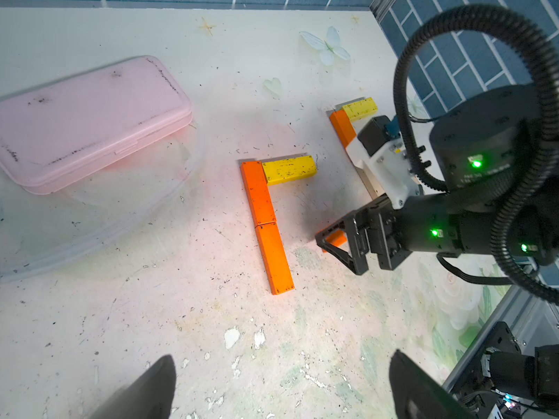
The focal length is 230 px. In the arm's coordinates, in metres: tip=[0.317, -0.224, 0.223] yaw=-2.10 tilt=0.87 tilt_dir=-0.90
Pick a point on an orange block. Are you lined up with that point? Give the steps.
Orange block: at (267, 232)
Spot straight below the gripper: (212, 325)
Gap right in the image ≈ 0.061 m
Gap up in the image ≈ 0.108 m
Image right, in the arm's axes = (cos(yaw), sin(yaw)) = (cos(-2.10), sin(-2.10)) = (-0.505, -0.863)
Image up, in the arm's axes = (-sin(yaw), cos(yaw)) = (0.863, -0.505)
Move = gap right × image right + gap up × image up = 0.061 × (-0.505, -0.863) + 0.108 × (0.863, -0.505) = (0.062, -0.107) m
Target = tip + move = (0.317, -0.224) + (0.062, -0.107) = (0.379, -0.331) m
Length of the move = √(0.062² + (-0.107)²) = 0.124 m
Lined up (within 0.02 m)? 0.124 ≥ 0.02, so no
